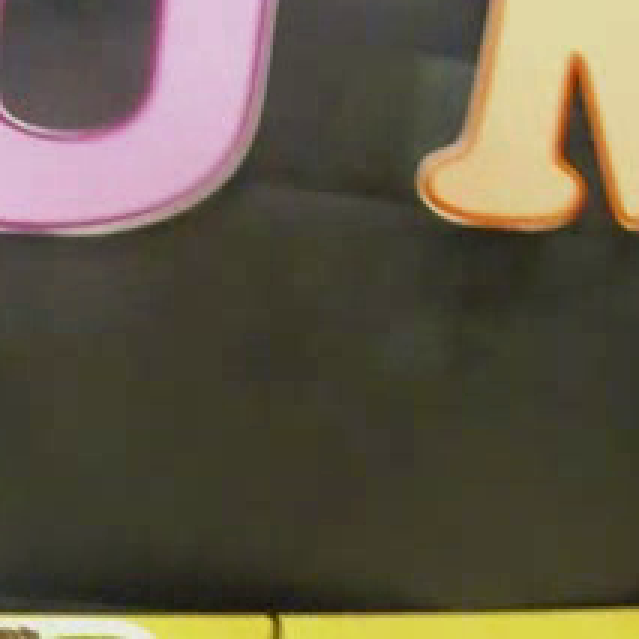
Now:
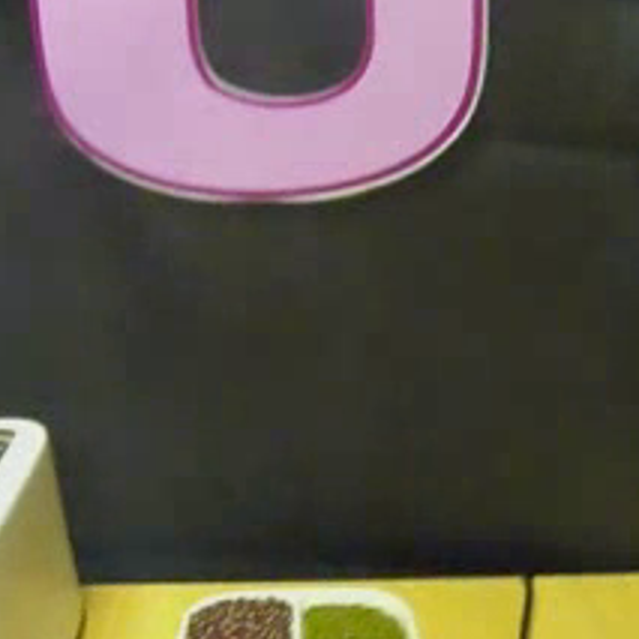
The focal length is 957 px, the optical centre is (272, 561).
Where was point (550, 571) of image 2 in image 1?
[293, 610]
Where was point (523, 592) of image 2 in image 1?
[269, 627]
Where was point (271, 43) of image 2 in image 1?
[64, 77]
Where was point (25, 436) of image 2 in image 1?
out of view
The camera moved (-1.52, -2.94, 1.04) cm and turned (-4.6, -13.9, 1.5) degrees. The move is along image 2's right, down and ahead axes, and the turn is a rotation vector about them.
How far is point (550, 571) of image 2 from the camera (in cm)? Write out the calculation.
Match in image 1: (293, 610)
Lens distortion: too large to triangulate
Estimated depth ≈ 67.9 cm
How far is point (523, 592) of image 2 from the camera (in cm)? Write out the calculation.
Match in image 1: (269, 627)
Lens distortion: too large to triangulate
Estimated depth ≈ 65.7 cm
